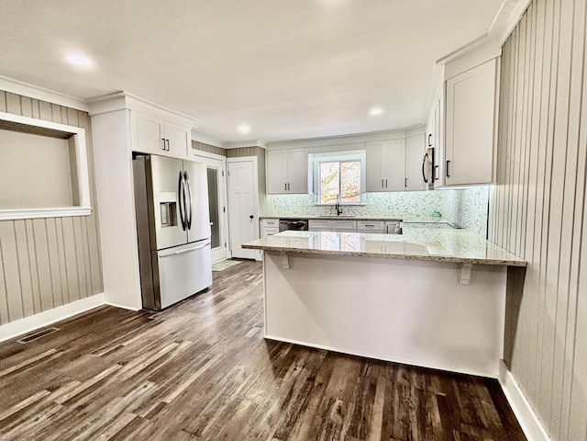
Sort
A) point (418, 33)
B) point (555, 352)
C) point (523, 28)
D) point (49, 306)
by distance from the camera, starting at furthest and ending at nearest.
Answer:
point (49, 306)
point (418, 33)
point (523, 28)
point (555, 352)

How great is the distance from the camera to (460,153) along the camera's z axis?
2.22m

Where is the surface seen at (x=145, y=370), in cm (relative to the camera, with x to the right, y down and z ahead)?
(-114, 115, 212)

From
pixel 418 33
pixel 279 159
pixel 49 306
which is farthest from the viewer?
pixel 279 159

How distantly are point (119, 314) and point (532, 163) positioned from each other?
396 cm

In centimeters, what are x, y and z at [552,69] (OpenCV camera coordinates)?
(123, -72, 131)

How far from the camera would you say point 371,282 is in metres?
2.21

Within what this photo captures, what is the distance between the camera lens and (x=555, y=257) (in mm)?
1278

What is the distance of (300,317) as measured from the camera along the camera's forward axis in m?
2.46

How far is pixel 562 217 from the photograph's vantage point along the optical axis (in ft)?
4.01

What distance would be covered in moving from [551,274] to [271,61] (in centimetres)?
235

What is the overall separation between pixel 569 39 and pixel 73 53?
3074mm

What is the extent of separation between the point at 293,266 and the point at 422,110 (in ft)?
9.40

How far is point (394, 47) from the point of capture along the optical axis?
215cm

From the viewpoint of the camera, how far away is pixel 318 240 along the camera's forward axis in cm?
247

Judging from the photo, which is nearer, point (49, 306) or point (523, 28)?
point (523, 28)

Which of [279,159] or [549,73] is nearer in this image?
[549,73]

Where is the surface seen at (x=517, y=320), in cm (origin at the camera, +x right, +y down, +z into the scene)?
(137, 61, 169)

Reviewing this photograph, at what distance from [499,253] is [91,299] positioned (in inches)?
163

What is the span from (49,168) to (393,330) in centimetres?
384

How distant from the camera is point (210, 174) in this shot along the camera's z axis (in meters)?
5.43

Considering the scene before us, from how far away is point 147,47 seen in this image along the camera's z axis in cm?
206

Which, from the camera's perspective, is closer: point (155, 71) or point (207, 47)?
point (207, 47)
